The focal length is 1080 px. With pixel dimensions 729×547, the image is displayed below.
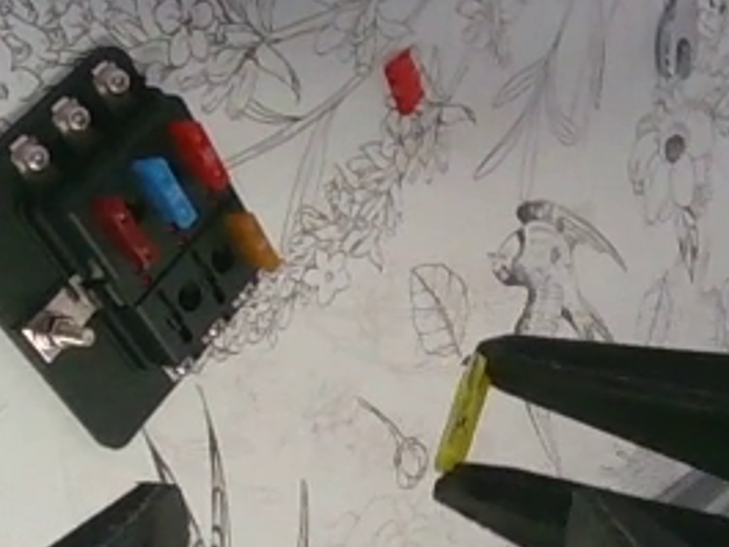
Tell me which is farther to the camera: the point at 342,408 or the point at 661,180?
the point at 661,180

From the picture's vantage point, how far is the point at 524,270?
1.505 ft

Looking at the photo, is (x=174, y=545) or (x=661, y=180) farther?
(x=661, y=180)

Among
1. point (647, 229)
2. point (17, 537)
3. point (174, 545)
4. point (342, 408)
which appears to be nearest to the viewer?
point (174, 545)

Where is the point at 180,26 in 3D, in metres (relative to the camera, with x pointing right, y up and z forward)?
(-0.050, 0.067, 0.302)

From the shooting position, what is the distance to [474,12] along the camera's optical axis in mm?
408

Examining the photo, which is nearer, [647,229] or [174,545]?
[174,545]

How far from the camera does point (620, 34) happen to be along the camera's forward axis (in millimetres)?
497

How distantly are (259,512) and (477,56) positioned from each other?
0.618 feet

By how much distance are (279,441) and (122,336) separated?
8.5cm

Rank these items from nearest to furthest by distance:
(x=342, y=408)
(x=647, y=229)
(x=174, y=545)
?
(x=174, y=545), (x=342, y=408), (x=647, y=229)

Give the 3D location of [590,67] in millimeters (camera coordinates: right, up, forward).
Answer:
(99, 90, 481)

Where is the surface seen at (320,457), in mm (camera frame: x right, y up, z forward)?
(-15, -64, 369)

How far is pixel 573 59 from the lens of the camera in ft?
1.53

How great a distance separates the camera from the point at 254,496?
34.5 cm

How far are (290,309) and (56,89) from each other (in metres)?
0.11

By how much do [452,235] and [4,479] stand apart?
20.0 centimetres

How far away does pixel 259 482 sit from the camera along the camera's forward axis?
1.138 ft

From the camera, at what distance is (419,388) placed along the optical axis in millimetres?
410

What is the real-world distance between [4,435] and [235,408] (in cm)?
8.1

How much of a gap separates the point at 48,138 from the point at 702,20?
0.40 metres

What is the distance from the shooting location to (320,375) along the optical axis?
364mm

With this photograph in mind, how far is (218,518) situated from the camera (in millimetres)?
334
